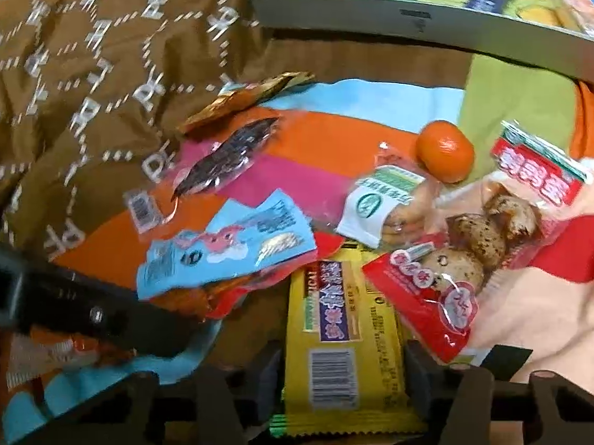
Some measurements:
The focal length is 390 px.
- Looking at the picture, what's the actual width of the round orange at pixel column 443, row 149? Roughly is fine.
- The round orange at pixel column 443, row 149: about 4 centimeters.
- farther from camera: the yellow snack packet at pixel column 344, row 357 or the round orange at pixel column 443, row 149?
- I'd go with the round orange.
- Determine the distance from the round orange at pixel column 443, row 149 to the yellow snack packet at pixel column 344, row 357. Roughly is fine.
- It's about 13 centimeters.
